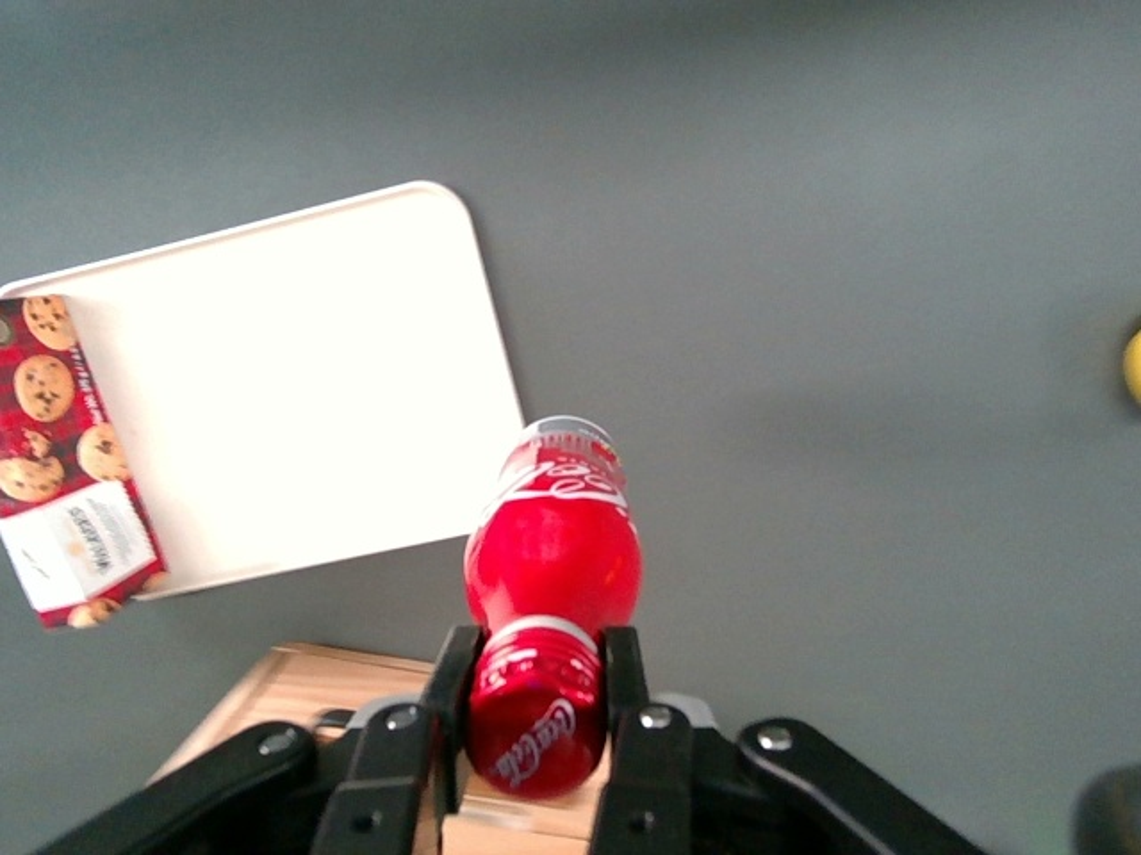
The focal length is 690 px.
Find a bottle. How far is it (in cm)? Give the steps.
Position in the image: (553, 556)
Edges: (469, 607), (633, 607)
Apparent size = 633 - 469 = 164 px
Physical size ~ 4.0 cm
Distance from the camera = focal length * physical size / apparent size = 690 * 4.0 / 164 = 16.8 cm
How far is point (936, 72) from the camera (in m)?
0.466
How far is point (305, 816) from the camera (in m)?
0.079
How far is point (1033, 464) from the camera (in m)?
0.534
